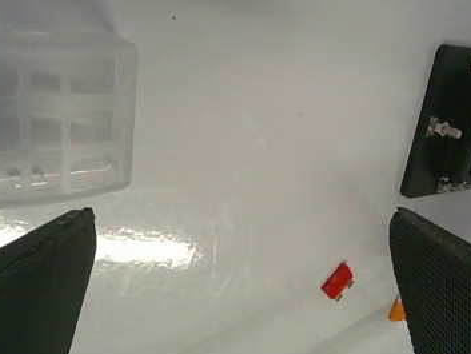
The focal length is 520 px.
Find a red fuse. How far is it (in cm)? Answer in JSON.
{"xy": [340, 279], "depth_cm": 28.5}
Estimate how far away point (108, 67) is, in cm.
17.5
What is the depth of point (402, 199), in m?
0.296
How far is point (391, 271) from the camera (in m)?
0.316
